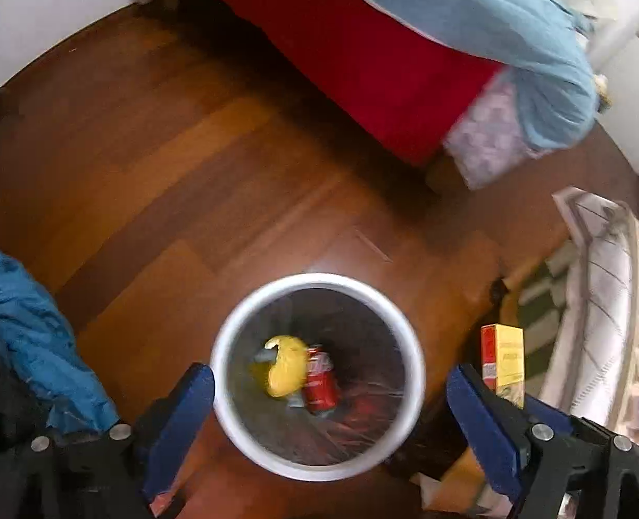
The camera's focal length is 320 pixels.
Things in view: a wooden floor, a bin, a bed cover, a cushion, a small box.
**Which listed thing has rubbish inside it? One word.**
bin

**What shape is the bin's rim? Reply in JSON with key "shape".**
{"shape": "round"}

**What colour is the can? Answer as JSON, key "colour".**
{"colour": "red"}

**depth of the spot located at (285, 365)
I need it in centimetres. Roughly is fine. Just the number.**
49

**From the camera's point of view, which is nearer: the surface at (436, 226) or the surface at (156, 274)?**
surface at (156, 274)

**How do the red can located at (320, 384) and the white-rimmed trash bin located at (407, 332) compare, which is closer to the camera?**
white-rimmed trash bin

